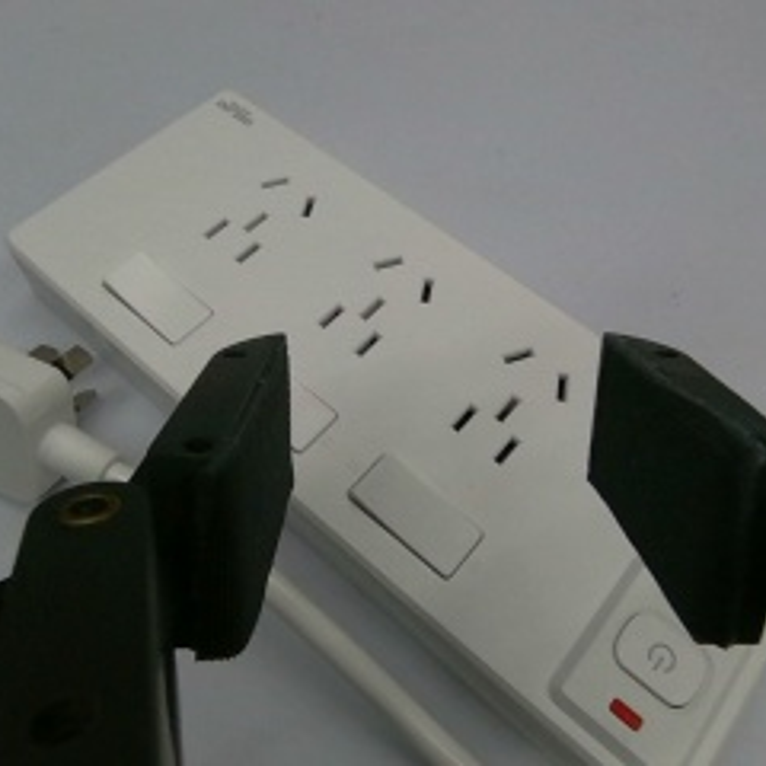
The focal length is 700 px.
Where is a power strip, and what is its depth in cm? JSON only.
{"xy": [228, 240], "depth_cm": 19.2}
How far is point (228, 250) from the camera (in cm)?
19.0
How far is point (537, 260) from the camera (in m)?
0.224
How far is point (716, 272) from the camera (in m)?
0.224
